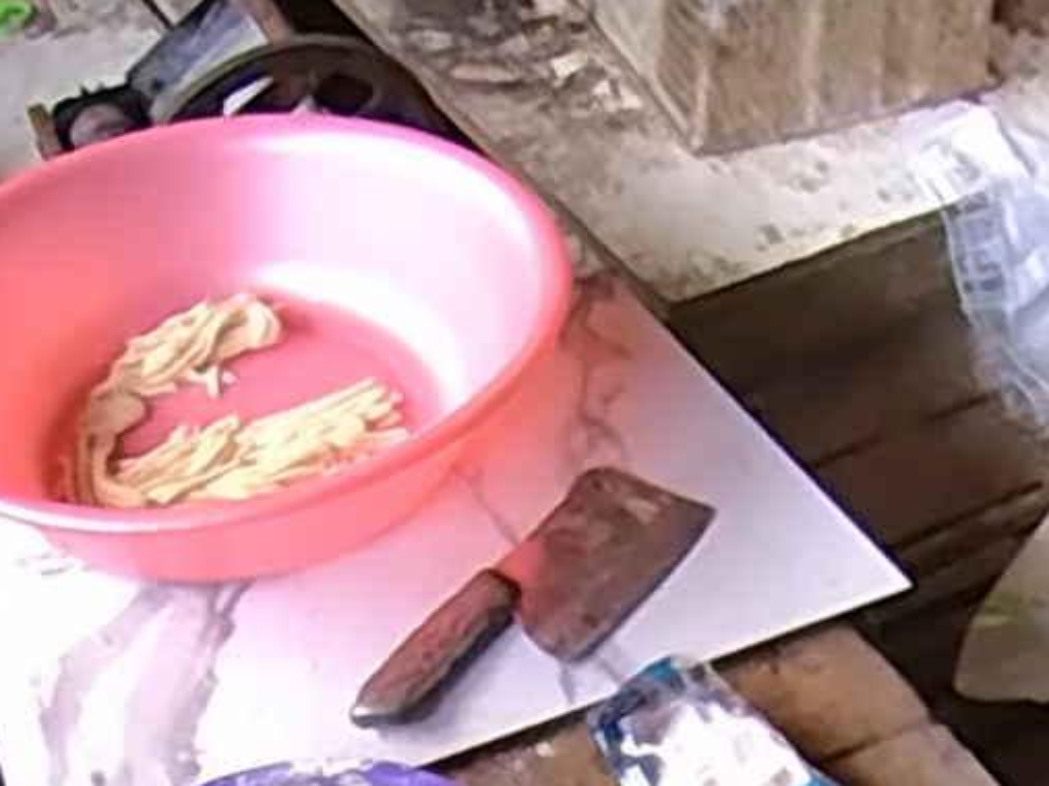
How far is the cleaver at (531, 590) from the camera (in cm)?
88.9
